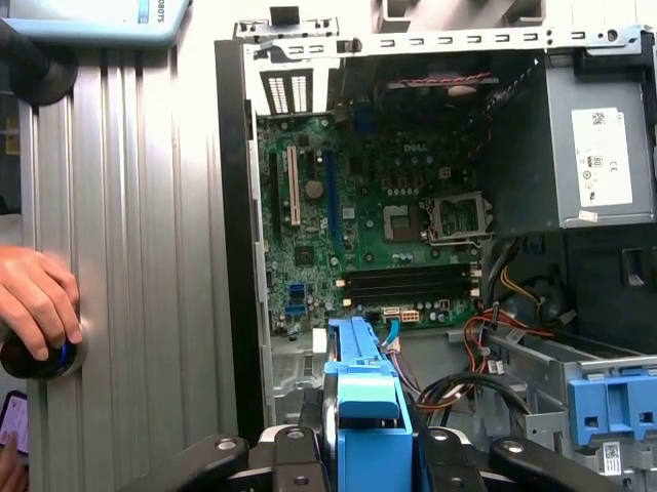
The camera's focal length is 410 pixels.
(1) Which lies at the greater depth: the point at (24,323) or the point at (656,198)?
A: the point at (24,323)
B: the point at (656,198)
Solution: A
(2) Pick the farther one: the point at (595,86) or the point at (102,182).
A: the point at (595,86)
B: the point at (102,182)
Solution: B
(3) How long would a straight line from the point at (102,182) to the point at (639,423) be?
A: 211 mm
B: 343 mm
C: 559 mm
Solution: C
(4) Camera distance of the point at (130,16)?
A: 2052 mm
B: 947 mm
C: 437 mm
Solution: C
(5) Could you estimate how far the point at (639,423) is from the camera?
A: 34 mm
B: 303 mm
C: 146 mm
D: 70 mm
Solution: B
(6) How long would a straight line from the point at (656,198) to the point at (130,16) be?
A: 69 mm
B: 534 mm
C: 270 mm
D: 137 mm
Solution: B
